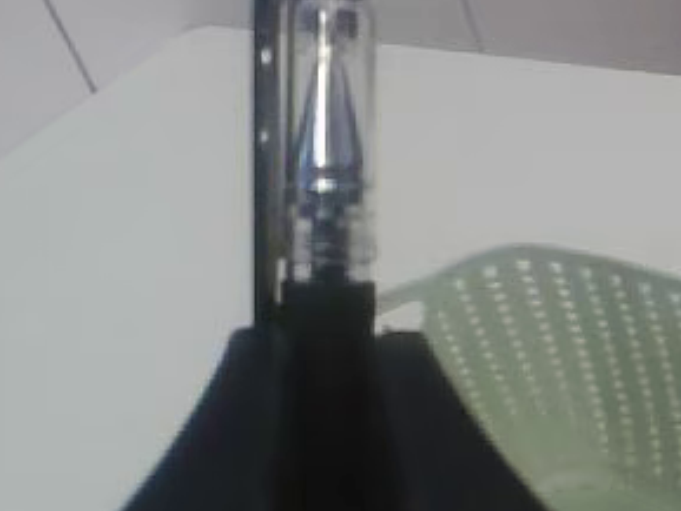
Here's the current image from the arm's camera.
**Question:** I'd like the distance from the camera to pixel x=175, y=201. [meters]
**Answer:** About 0.720m.

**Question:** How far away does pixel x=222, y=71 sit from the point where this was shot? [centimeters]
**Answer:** About 85.7cm.

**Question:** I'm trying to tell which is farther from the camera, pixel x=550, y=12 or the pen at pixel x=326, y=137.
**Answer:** Pixel x=550, y=12.

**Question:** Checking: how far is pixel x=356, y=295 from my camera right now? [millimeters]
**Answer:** About 118mm.

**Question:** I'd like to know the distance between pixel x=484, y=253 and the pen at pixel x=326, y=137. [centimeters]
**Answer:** About 29.4cm.

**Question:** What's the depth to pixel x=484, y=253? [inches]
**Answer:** About 15.9in.

